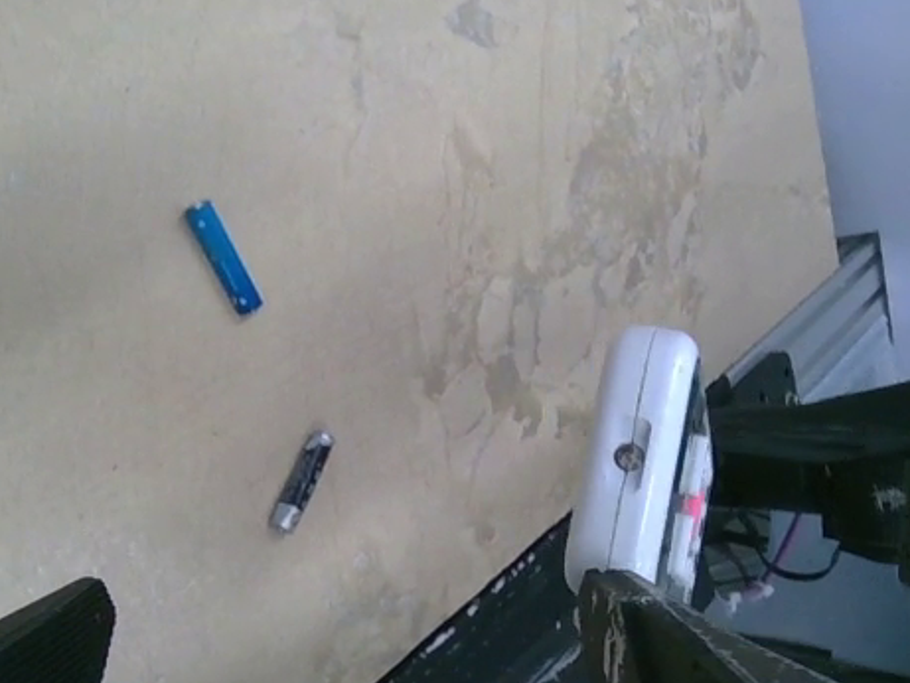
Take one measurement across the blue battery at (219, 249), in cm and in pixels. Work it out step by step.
Actual span ≈ 4.2 cm
Endpoints: (195, 205), (253, 311)
Apparent span = √((253 − 195)² + (311 − 205)²) = 121 px
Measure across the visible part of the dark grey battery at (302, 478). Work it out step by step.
Actual span ≈ 4.3 cm
Endpoints: (277, 531), (325, 433)
Apparent span = √((325 − 277)² + (531 − 433)²) = 109 px
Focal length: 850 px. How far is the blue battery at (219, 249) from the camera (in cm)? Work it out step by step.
Depth = focal length × actual span ÷ apparent span = 850 × 4.2 ÷ 121 = 29.5 cm
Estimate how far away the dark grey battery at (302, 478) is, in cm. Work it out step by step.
Depth = focal length × actual span ÷ apparent span = 850 × 4.3 ÷ 109 = 33.5 cm
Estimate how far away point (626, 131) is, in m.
0.478
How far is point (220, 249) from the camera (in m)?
0.306
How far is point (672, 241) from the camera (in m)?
0.515
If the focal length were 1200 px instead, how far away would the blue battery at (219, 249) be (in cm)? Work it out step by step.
Depth = focal length × actual span ÷ apparent span = 1200 × 4.2 ÷ 121 = 41.7 cm
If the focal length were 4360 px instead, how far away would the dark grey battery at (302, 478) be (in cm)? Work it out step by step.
Depth = focal length × actual span ÷ apparent span = 4360 × 4.3 ÷ 109 = 172.0 cm
